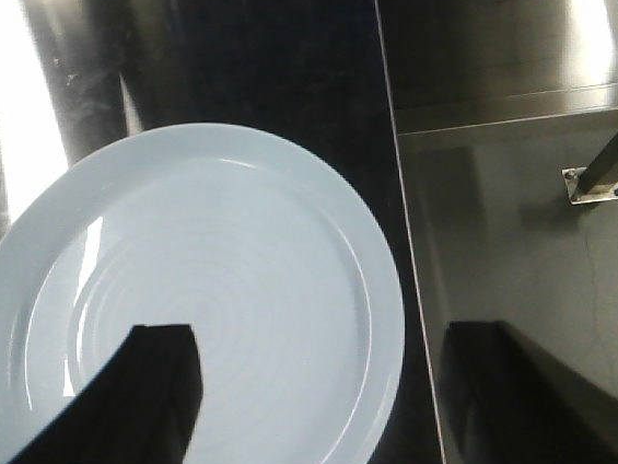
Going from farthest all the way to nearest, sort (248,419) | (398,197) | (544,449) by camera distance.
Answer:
1. (398,197)
2. (248,419)
3. (544,449)

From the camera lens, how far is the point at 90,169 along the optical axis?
258mm

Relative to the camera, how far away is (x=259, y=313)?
0.242 metres

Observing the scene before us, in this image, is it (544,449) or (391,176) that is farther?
(391,176)

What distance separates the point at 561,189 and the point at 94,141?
0.949 m

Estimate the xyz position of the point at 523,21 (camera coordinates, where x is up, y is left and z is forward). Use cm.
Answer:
(29.6, -30.1, 77.0)

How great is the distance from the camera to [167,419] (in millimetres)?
92

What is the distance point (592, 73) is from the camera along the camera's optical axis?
721 millimetres

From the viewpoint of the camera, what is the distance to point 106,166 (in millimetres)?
260

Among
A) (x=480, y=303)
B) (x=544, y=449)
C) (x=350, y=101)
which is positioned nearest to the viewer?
(x=544, y=449)

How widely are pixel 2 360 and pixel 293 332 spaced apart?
0.125 meters

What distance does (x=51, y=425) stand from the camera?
3.28 inches

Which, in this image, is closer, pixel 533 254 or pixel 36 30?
pixel 36 30

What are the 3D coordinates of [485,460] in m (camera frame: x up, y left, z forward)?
(-0.035, -0.027, 0.085)

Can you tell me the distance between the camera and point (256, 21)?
30.5cm

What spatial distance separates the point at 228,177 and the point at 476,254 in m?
0.833

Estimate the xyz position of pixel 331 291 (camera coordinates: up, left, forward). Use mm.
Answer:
(-26, -10, 240)

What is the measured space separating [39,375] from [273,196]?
0.422 feet

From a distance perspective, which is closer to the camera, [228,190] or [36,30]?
[228,190]

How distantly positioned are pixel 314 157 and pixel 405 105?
0.532 m

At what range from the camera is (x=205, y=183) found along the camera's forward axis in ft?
0.872

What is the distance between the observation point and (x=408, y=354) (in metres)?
0.236

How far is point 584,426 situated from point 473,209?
1.015 meters
